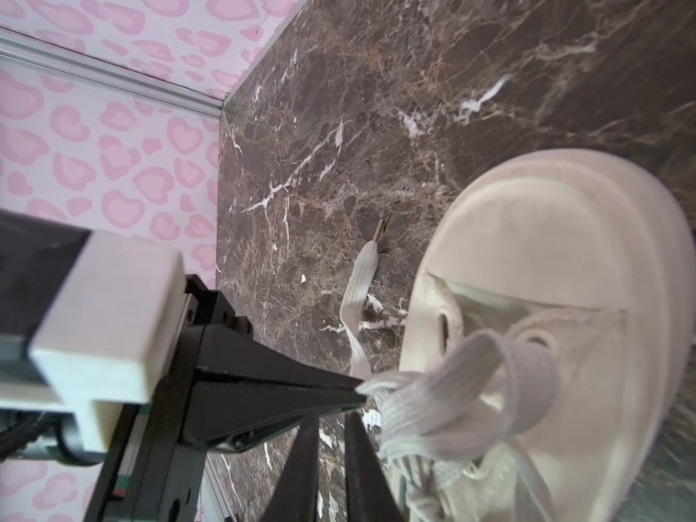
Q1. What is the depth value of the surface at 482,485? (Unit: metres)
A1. 0.102 m

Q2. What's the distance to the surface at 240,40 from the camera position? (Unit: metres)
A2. 0.449 m

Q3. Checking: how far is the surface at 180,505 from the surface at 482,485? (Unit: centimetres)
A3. 11.2 cm

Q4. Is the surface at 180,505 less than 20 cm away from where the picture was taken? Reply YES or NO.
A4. YES

